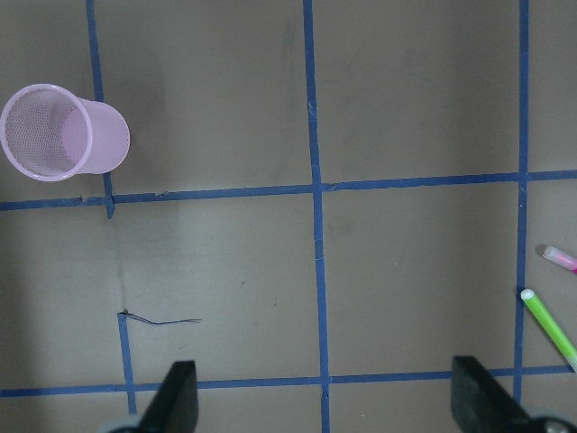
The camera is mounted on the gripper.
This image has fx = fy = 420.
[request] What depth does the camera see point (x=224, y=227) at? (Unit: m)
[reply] roughly 0.502 m
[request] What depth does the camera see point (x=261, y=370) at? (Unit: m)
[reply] roughly 0.526 m
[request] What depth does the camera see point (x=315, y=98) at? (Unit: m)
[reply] roughly 0.478 m
